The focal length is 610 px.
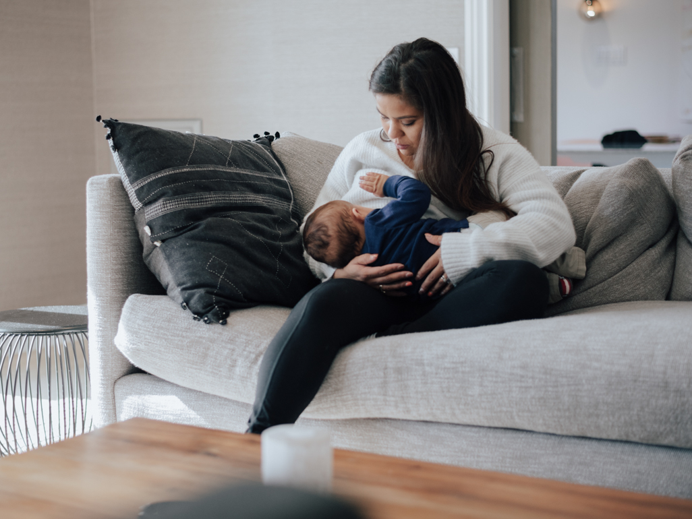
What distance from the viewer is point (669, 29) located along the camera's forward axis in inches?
121

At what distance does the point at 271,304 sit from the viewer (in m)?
1.49

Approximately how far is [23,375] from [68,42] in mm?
1871

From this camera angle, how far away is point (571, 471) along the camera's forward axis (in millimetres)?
1016

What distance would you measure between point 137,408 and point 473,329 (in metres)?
0.80

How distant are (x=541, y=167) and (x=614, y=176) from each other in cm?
35

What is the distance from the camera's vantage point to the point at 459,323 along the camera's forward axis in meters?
1.24

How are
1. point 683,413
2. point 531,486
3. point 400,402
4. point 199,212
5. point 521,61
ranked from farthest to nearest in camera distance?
point 521,61
point 199,212
point 400,402
point 683,413
point 531,486

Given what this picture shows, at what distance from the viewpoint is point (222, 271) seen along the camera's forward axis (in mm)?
1384

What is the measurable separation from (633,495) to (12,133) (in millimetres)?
3343

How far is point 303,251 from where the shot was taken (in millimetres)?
1622

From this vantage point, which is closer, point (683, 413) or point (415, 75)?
point (683, 413)

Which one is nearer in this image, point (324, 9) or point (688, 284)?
point (688, 284)

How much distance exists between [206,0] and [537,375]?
298 cm

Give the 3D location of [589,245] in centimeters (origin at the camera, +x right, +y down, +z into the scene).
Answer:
(61, -3, 152)

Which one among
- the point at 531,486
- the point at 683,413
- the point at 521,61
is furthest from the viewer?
the point at 521,61

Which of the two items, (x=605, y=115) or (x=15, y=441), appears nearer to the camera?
(x=15, y=441)

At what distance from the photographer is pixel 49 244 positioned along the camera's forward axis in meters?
3.32

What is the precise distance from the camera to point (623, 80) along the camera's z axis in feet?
10.4

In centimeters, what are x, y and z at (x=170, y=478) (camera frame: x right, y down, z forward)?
(-18, 22, 61)

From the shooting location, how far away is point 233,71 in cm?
330

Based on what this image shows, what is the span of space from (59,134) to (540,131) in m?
2.59

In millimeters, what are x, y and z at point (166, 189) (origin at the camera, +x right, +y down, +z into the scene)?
(-427, -166, 1449)
